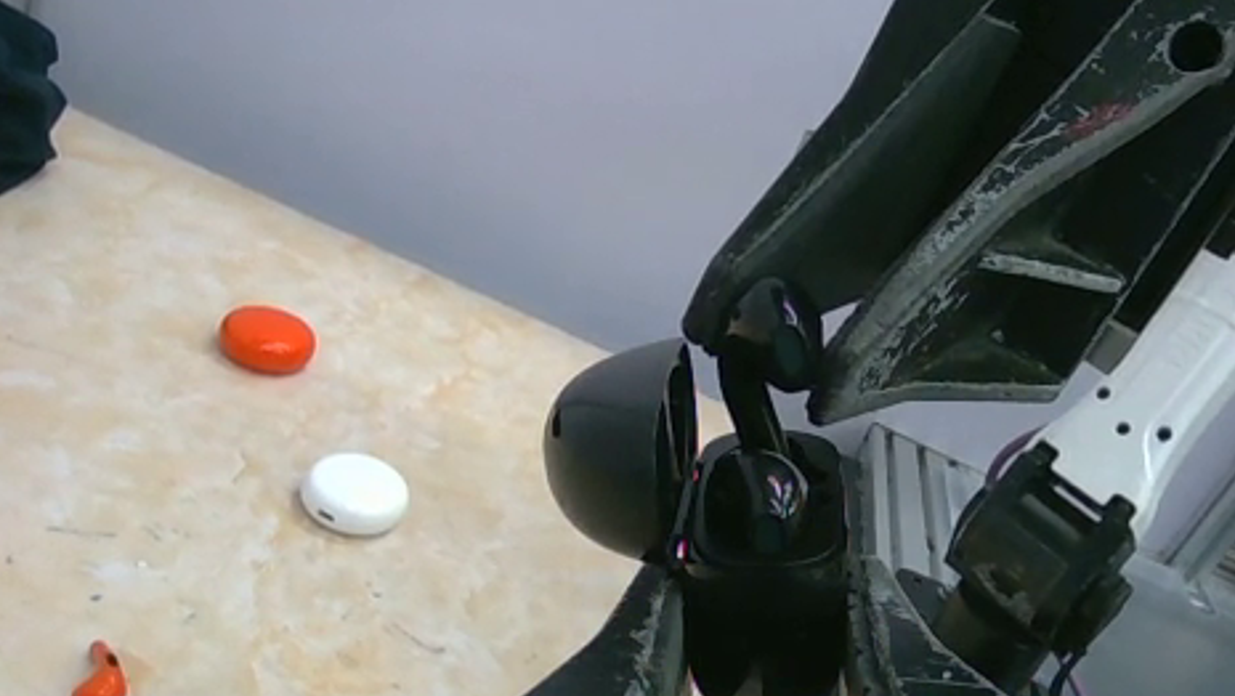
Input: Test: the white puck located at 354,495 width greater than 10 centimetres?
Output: no
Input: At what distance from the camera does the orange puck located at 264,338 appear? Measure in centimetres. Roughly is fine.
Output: 56 centimetres
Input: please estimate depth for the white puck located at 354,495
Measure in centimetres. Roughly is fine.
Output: 49 centimetres
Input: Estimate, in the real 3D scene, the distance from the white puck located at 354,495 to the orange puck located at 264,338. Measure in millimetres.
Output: 136 millimetres
